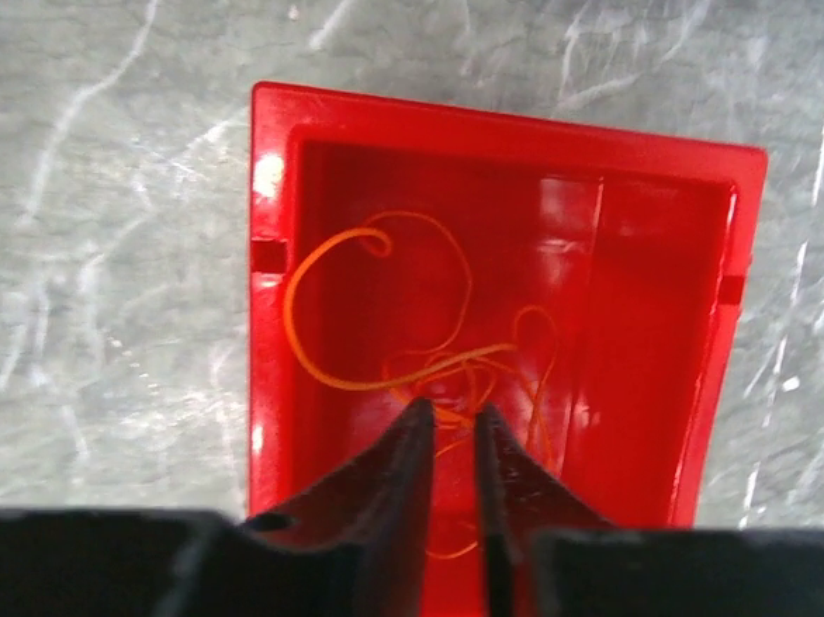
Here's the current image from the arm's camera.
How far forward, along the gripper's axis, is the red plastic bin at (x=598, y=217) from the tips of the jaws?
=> 9 centimeters.
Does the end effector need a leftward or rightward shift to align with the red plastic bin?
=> Right.
